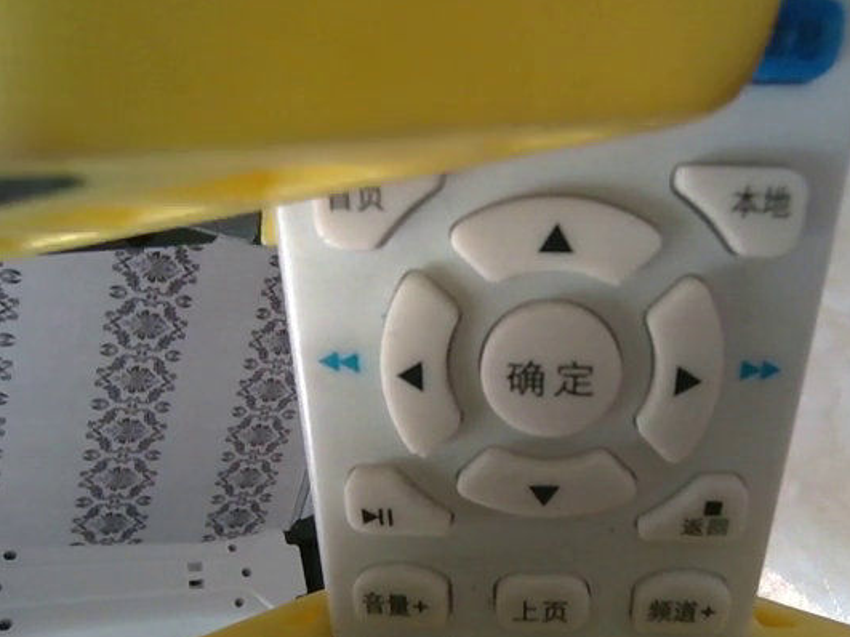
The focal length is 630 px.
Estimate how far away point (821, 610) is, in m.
0.289
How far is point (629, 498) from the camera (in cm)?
6.3
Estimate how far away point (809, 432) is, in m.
0.301
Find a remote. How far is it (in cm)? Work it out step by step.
Location: (549, 476)
Endpoints: (298, 380), (801, 380)
Size in the image = 801 - 298 = 503 px
Actual size ≈ 4.8 cm
Distance from the camera = focal length × actual size / size in the image = 630 × 4.8 / 503 = 6.0 cm
